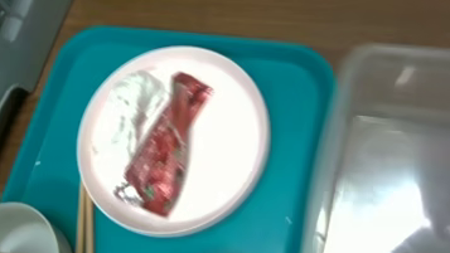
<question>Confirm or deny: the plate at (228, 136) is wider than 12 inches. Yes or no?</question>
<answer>no</answer>
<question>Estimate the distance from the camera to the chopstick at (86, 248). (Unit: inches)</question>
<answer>about 15 inches</answer>
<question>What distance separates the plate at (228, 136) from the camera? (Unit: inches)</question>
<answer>about 15 inches</answer>
